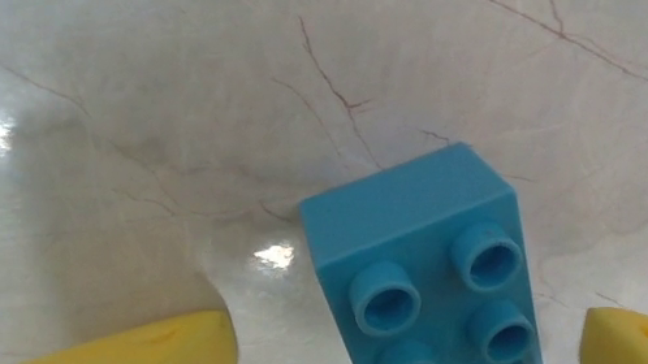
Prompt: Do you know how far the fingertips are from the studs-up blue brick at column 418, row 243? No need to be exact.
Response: 3 centimeters

